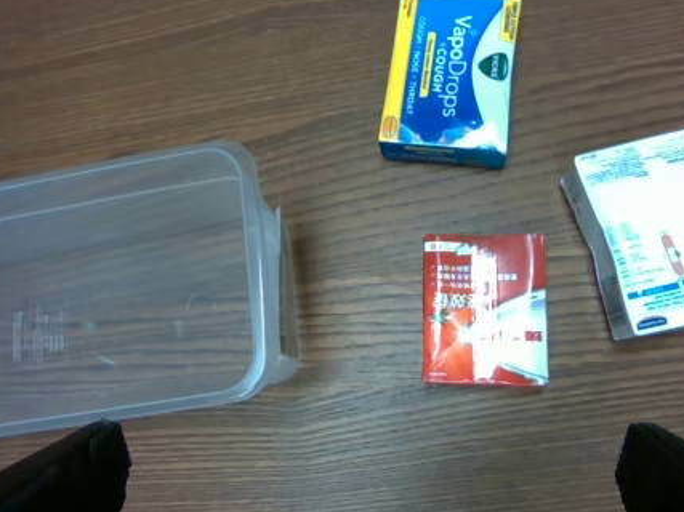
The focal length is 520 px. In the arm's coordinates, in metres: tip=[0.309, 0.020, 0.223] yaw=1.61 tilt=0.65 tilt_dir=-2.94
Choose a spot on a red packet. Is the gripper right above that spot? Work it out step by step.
Red packet: pixel (486, 300)
Going straight down, the gripper lands at: (413, 399)
Offset right in the picture: about 0.043 m
Offset up in the picture: about 0.057 m
Picture right, in the arm's axes = (cos(yaw), sin(yaw)) = (cos(1.61), sin(1.61)) = (-0.039, 0.999)
Picture up, in the arm's axes = (-sin(yaw), cos(yaw)) = (-0.999, -0.039)
Move = offset right * picture right + offset up * picture up = 0.043 * (-0.039, 0.999) + 0.057 * (-0.999, -0.039) = (-0.059, 0.041) m
New position = tip + move = (0.309, 0.020) + (-0.059, 0.041) = (0.250, 0.061) m
Distance to move = sqrt((-0.059)^2 + 0.041^2) = 0.072 m
Lined up (within 0.02 m)? 0.072 >= 0.02, so no
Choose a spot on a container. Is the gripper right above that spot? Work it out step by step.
Container: pixel (111, 263)
Going straight down, the gripper lands at: (413, 399)
Offset right in the picture: about -0.216 m
Offset up in the picture: about 0.094 m
Picture right, in the arm's axes = (cos(yaw), sin(yaw)) = (cos(1.61), sin(1.61)) = (-0.039, 0.999)
Picture up, in the arm's axes = (-sin(yaw), cos(yaw)) = (-0.999, -0.039)
Move = offset right * picture right + offset up * picture up = -0.216 * (-0.039, 0.999) + 0.094 * (-0.999, -0.039) = (-0.085, -0.219) m
New position = tip + move = (0.309, 0.020) + (-0.085, -0.219) = (0.224, -0.199) m
Distance to move = sqrt((-0.085)^2 + (-0.219)^2) = 0.235 m
Lined up (within 0.02 m)? 0.235 >= 0.02, so no
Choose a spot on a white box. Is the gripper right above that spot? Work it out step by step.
White box: pixel (681, 268)
Going straight down, the gripper lands at: (413, 399)
Offset right in the picture: about 0.147 m
Offset up in the picture: about 0.071 m
Picture right, in the arm's axes = (cos(yaw), sin(yaw)) = (cos(1.61), sin(1.61)) = (-0.039, 0.999)
Picture up, in the arm's axes = (-sin(yaw), cos(yaw)) = (-0.999, -0.039)
Move = offset right * picture right + offset up * picture up = 0.147 * (-0.039, 0.999) + 0.071 * (-0.999, -0.039) = (-0.077, 0.144) m
New position = tip + move = (0.309, 0.020) + (-0.077, 0.144) = (0.232, 0.164) m
Distance to move = sqrt((-0.077)^2 + 0.144^2) = 0.163 m
Lined up (within 0.02 m)? 0.163 >= 0.02, so no
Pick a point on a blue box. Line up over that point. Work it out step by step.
Blue box: pixel (450, 79)
Going straight down, the gripper lands at: (413, 399)
Offset right in the picture: about 0.029 m
Offset up in the picture: about 0.200 m
Picture right, in the arm's axes = (cos(yaw), sin(yaw)) = (cos(1.61), sin(1.61)) = (-0.039, 0.999)
Picture up, in the arm's axes = (-sin(yaw), cos(yaw)) = (-0.999, -0.039)
Move = offset right * picture right + offset up * picture up = 0.029 * (-0.039, 0.999) + 0.200 * (-0.999, -0.039) = (-0.201, 0.021) m
New position = tip + move = (0.309, 0.020) + (-0.201, 0.021) = (0.108, 0.041) m
Distance to move = sqrt((-0.201)^2 + 0.021^2) = 0.202 m
Already lined up (within 0.02 m)? 0.202 >= 0.02, so no
